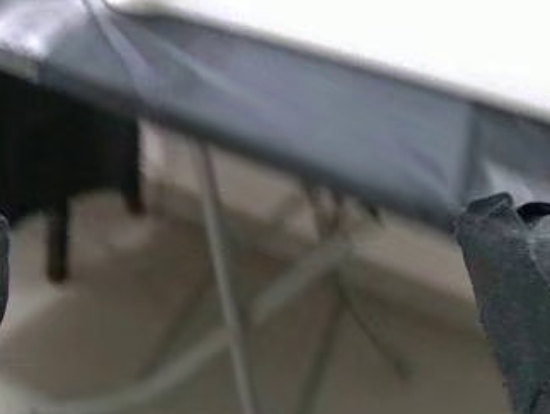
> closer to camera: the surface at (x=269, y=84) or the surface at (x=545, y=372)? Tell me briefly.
Looks like the surface at (x=545, y=372).
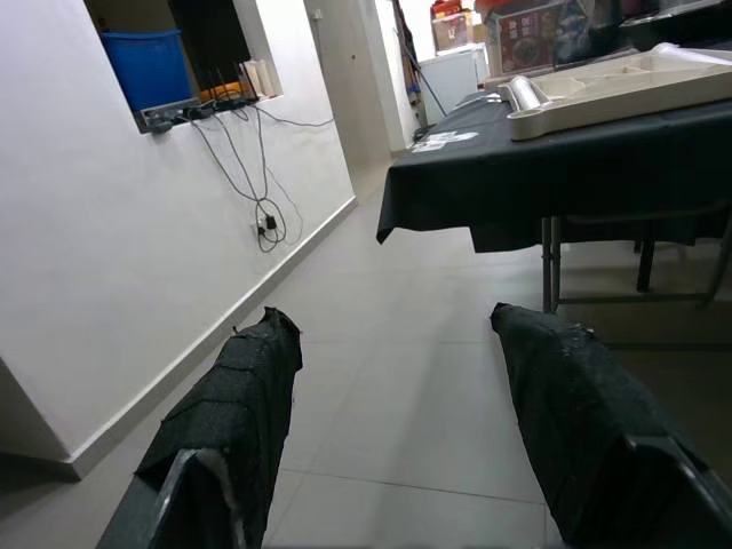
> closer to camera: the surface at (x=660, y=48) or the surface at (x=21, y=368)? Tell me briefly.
Looks like the surface at (x=660, y=48).
